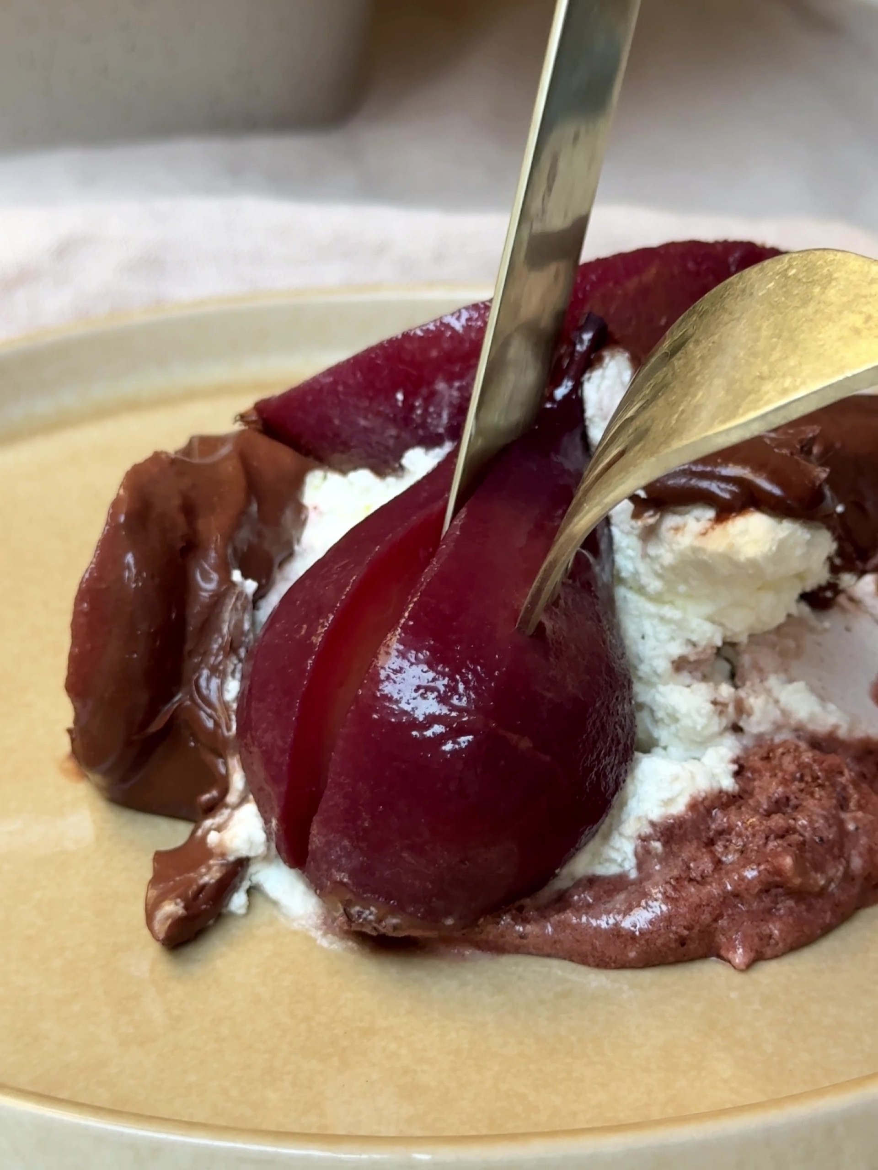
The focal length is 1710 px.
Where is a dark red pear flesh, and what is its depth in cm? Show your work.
Location: (479, 716)
Opposite edges: (404, 932), (577, 398)
Apparent span = √((577 − 404)² + (932 − 398)²) = 561 px
Real span ≈ 7.0 cm
Depth = focal length × real span ÷ apparent span = 1710 × 7.0 ÷ 561 = 21.3 cm
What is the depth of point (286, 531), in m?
0.253
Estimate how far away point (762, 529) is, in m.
0.223
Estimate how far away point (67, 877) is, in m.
0.233
